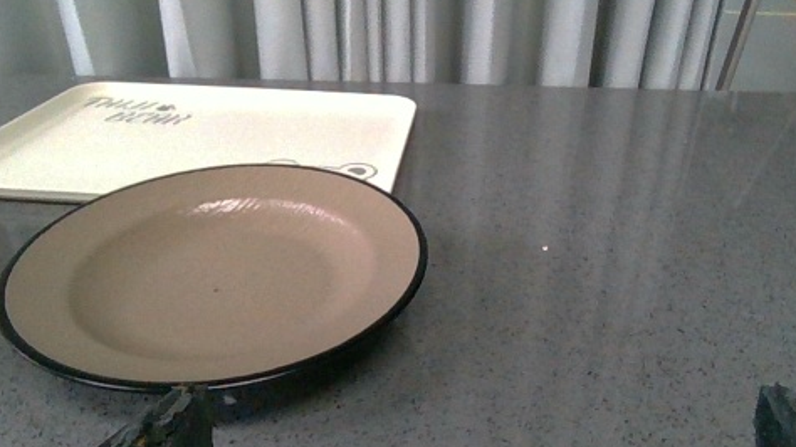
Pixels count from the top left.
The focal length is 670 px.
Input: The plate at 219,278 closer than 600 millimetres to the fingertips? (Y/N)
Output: Y.
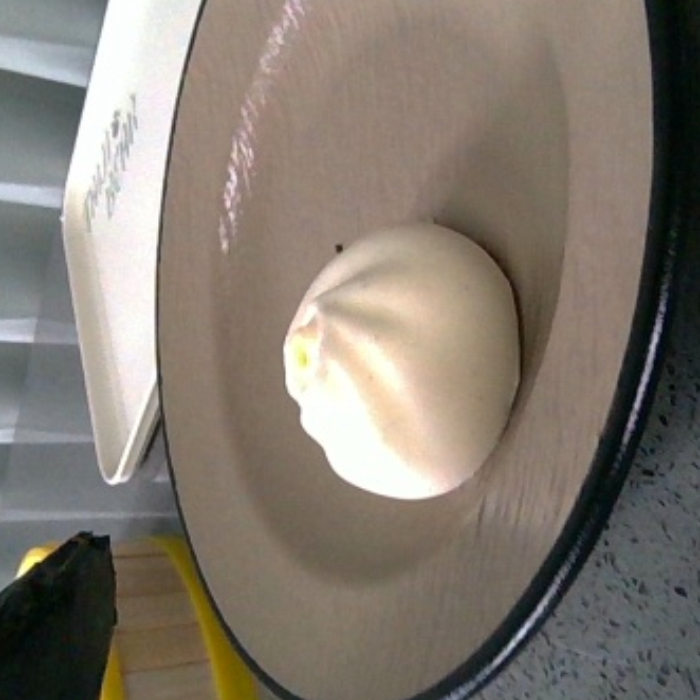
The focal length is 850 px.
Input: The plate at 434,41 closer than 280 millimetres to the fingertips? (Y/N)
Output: Y.
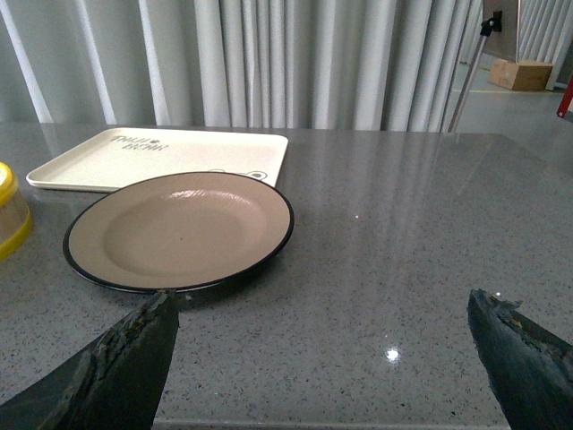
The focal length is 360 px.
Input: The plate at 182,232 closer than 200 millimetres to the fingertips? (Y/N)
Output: N.
